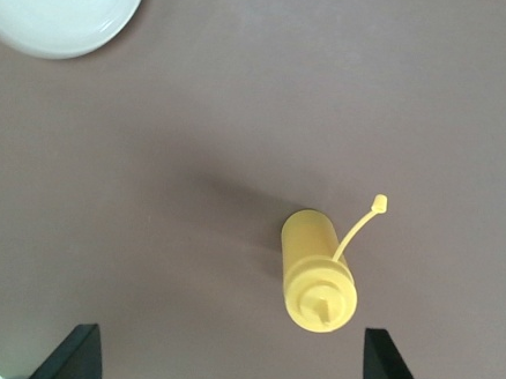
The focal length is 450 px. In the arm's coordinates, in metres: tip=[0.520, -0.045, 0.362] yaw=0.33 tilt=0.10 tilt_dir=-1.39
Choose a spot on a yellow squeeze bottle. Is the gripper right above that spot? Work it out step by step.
Yellow squeeze bottle: pixel (321, 298)
Where the gripper would land: (258, 159)
Error right in the picture ≈ 0.056 m
Error up in the picture ≈ -0.087 m
Picture right, in the arm's axes = (cos(yaw), sin(yaw)) = (cos(0.33), sin(0.33)) = (0.946, 0.324)
Picture up, in the arm's axes = (-sin(yaw), cos(yaw)) = (-0.324, 0.946)
Move = error right × picture right + error up × picture up = 0.056 × (0.946, 0.324) + (-0.087) × (-0.324, 0.946) = (0.081, -0.064) m
New position = tip + move = (0.520, -0.045) + (0.081, -0.064) = (0.601, -0.109) m
Length of the move = √(0.081² + (-0.064)²) = 0.103 m
Lined up (within 0.02 m)? 0.103 ≥ 0.02, so no
